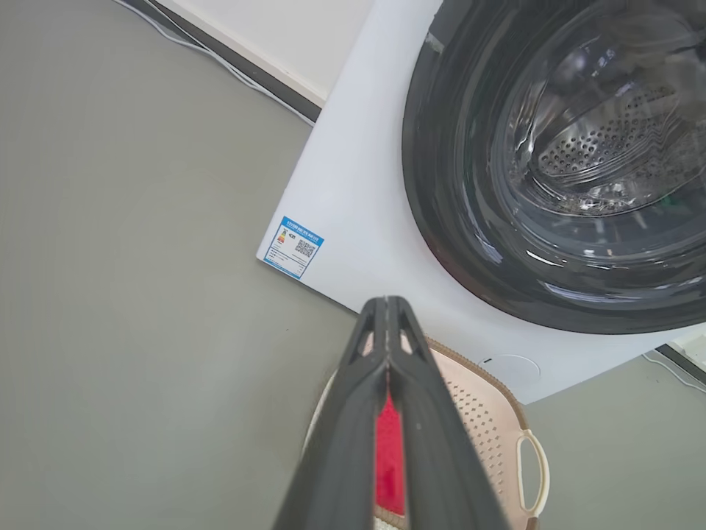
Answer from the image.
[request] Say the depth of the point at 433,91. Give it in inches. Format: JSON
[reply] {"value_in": 14.6}
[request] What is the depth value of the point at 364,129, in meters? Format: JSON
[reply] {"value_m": 0.444}
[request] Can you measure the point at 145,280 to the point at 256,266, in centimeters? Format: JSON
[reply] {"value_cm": 16.9}
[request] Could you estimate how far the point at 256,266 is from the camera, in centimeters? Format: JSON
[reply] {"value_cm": 66.4}
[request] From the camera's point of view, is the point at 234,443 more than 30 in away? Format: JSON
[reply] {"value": false}
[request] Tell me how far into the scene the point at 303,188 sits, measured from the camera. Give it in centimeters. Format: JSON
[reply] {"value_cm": 53.2}
